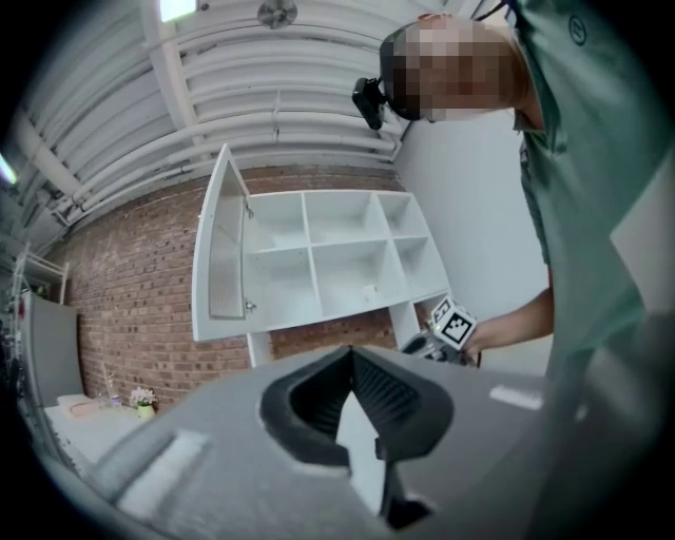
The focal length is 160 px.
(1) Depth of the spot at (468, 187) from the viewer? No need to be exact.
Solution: 86cm
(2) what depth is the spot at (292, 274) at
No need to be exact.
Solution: 91cm
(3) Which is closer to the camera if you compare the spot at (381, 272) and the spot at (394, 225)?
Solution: The spot at (381, 272)
